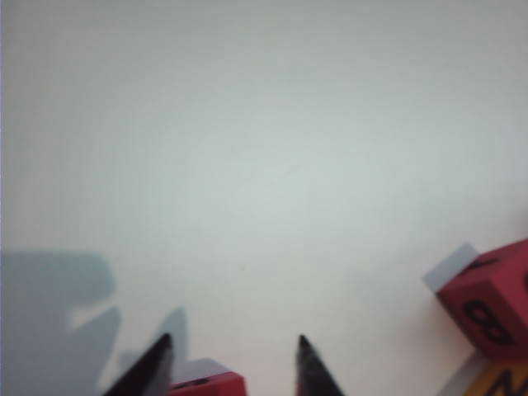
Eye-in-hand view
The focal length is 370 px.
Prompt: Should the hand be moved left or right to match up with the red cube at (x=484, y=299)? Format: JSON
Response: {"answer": "right"}

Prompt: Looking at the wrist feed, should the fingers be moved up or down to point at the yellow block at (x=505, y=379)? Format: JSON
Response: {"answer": "down"}

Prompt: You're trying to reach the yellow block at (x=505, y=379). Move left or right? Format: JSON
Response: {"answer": "right"}

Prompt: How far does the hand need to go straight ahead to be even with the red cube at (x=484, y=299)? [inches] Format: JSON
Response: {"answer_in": 4.0}

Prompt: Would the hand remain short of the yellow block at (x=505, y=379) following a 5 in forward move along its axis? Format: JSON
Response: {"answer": false}

